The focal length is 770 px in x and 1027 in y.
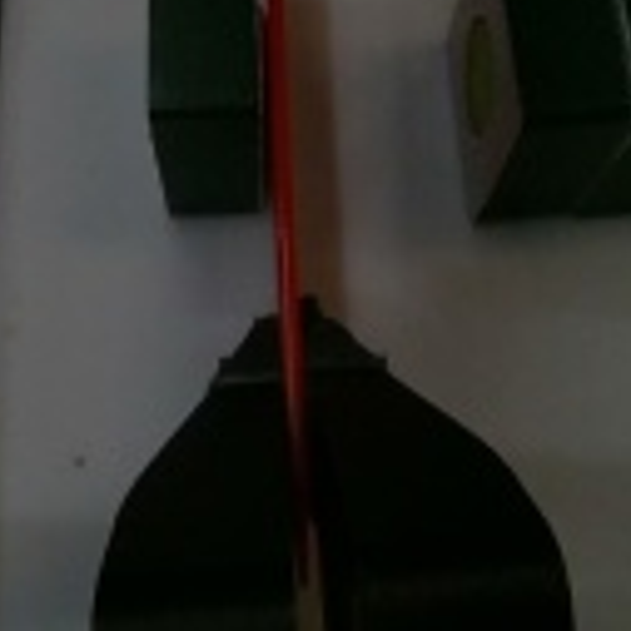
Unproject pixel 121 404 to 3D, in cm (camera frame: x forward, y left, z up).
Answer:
(15.1, 3.9, -1.3)

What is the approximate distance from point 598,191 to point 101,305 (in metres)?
0.102

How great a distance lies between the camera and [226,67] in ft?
0.423

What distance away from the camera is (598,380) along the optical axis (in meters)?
0.160

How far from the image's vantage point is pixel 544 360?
0.160 metres

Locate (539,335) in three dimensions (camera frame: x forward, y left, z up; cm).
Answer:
(16.1, -4.6, -0.3)

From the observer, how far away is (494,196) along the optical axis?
0.501 ft

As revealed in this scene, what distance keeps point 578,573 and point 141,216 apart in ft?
0.334

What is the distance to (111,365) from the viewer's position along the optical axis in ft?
0.498

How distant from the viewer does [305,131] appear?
0.167m

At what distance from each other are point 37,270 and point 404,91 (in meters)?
0.084

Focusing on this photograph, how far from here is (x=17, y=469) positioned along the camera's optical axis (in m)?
0.148

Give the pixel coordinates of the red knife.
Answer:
(280, 77)

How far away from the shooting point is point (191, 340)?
0.154 metres

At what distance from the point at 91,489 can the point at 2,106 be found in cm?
6.6
